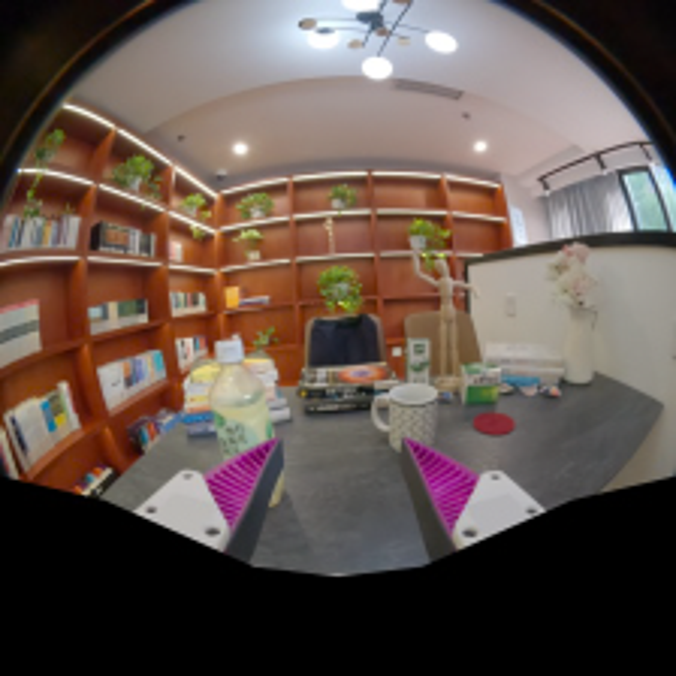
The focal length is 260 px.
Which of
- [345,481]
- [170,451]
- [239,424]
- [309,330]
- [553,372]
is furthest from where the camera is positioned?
[309,330]

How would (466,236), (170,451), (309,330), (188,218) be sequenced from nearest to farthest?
1. (170,451)
2. (309,330)
3. (188,218)
4. (466,236)

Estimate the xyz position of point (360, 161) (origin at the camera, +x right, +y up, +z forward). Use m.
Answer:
(0.211, 1.769, 2.232)

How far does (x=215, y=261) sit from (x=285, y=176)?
1122mm

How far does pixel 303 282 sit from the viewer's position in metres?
2.571

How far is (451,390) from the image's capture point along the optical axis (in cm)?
61.2

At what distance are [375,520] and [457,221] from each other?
2.849m

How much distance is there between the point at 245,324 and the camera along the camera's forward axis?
267.7 cm

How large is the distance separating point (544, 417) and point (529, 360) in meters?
0.201

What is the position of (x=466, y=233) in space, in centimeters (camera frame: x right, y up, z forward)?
(134.9, 109.5, 242.8)

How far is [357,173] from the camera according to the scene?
221.7 centimetres

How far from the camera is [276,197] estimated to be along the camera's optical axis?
7.909 ft

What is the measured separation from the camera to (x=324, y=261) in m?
2.527

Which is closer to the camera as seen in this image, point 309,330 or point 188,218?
point 309,330

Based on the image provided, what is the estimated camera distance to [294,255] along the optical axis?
242.7 cm

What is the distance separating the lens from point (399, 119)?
149.9 centimetres

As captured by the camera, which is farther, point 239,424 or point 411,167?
point 411,167

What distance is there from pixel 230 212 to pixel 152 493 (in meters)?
2.817

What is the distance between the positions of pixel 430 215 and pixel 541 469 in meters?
2.629

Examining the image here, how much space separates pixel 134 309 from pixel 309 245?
172.3cm

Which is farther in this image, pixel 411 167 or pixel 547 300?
pixel 411 167

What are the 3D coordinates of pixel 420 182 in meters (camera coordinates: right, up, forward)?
(0.867, 1.642, 2.369)

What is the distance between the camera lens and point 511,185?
7.001ft
